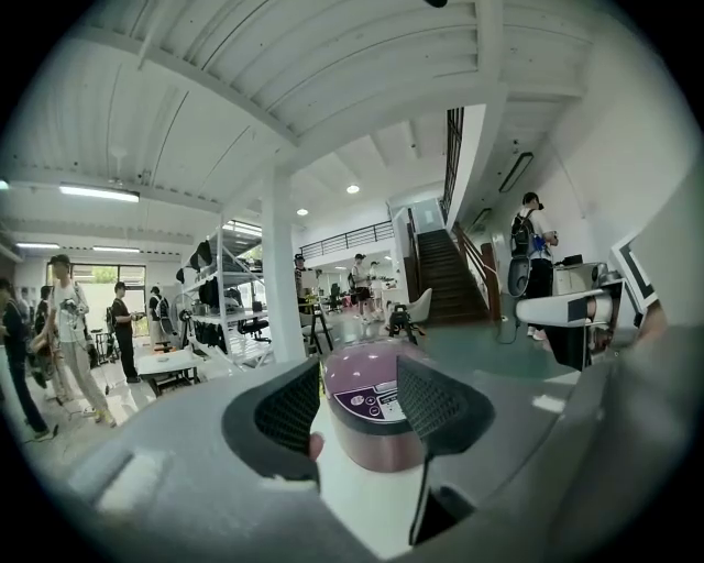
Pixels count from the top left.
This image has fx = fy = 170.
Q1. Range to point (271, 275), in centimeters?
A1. 149.6 cm

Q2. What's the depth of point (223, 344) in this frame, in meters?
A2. 1.166 m

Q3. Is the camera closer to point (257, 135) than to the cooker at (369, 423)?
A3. Nope

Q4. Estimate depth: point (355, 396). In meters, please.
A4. 0.241 m

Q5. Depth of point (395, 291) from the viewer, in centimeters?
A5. 313.5 cm

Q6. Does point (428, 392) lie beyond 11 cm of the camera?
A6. Nope

